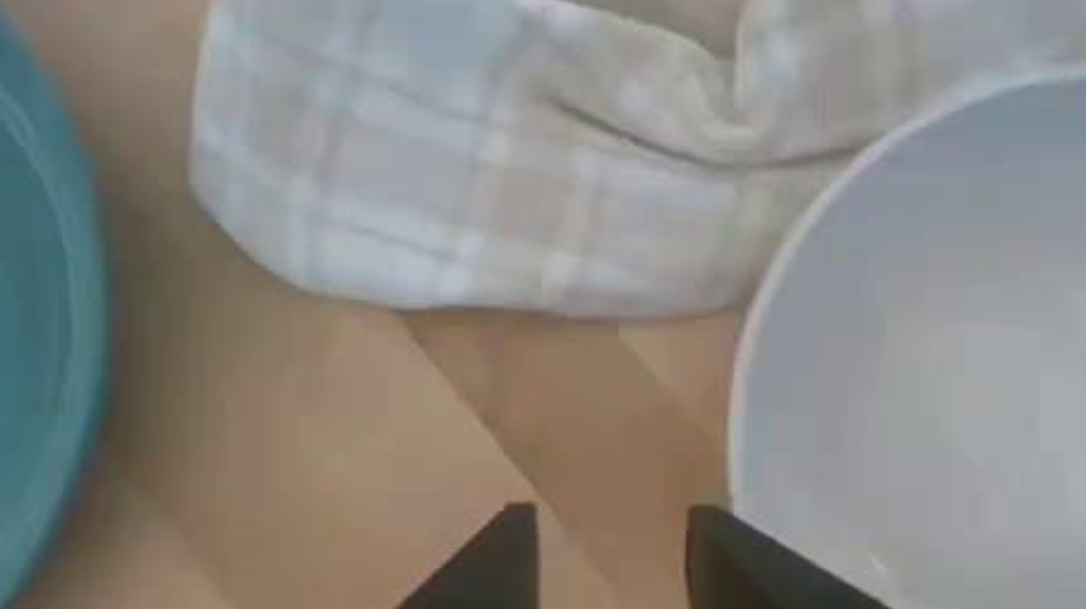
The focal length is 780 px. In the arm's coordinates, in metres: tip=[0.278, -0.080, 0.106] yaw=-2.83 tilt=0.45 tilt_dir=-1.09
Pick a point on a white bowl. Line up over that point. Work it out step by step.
White bowl: pixel (1046, 375)
Going straight down, the gripper lands at: (606, 519)
Gap right in the image ≈ 0.127 m
Gap up in the image ≈ 0.042 m
Image right, in the arm's axes = (cos(yaw), sin(yaw)) = (cos(-2.83), sin(-2.83)) = (-0.952, -0.307)
Image up, in the arm's axes = (-sin(yaw), cos(yaw)) = (0.307, -0.952)
Move = gap right × image right + gap up × image up = 0.127 × (-0.952, -0.307) + 0.042 × (0.307, -0.952) = (-0.108, -0.079) m
Target = tip + move = (0.278, -0.080) + (-0.108, -0.079) = (0.170, -0.159) m
Distance to move = √((-0.108)² + (-0.079)²) = 0.134 m
Lined up before the move (within 0.02 m)? 0.134 ≥ 0.02, so no
